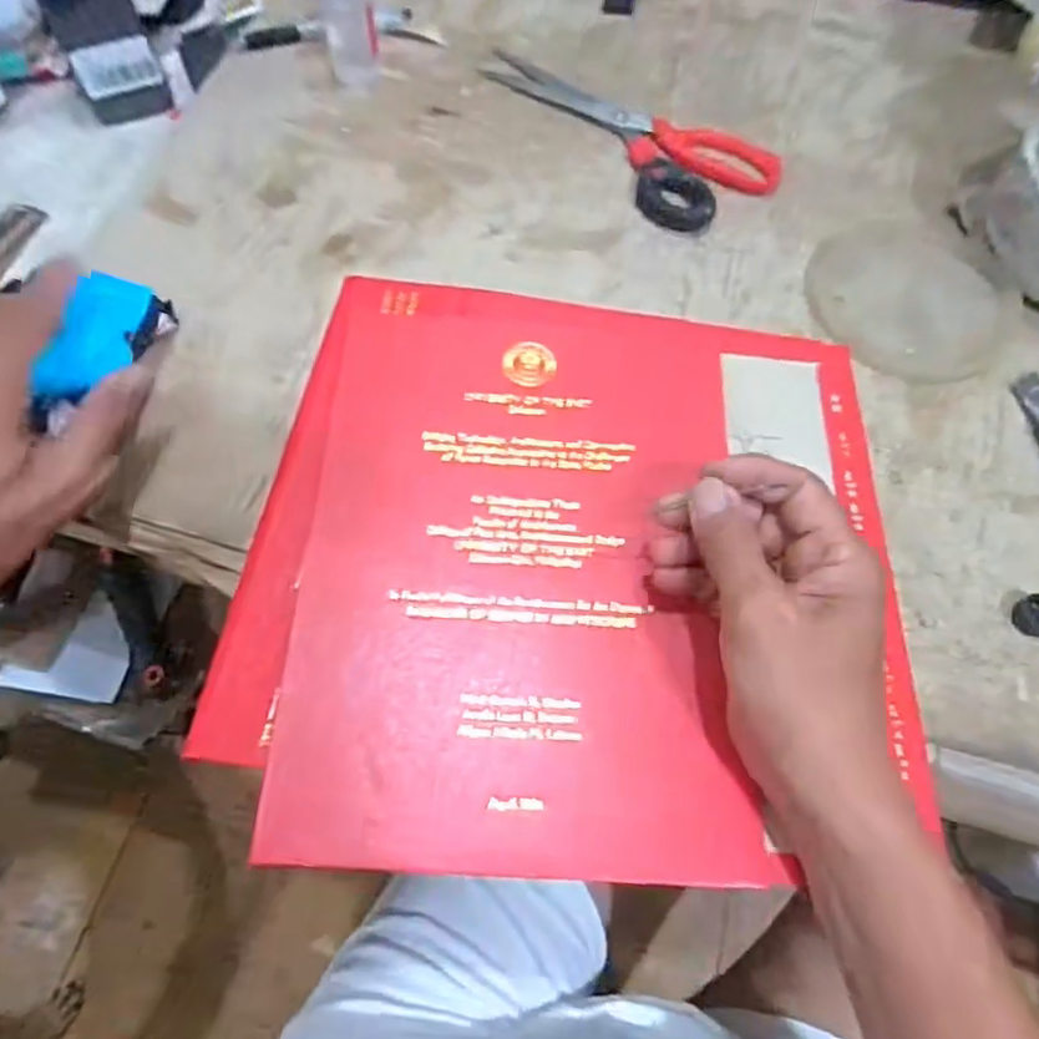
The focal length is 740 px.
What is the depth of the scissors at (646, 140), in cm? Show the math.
Edge pixels: (480, 71), (780, 182)
Actual size across the view ≈ 22.7 cm
Size in the image = √((780 − 480)² + (182 − 71)²) = 320 px
Depth = focal length × actual size / size in the image = 740 × 22.7 / 320 = 52.5 cm
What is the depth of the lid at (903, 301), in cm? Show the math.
Edge pixels: (806, 301), (1002, 302)
Actual size across the view ≈ 12.3 cm
Size in the image = √((1002 − 806)² + (302 − 301)²) = 196 px
Depth = focal length × actual size / size in the image = 740 × 12.3 / 196 = 46.4 cm
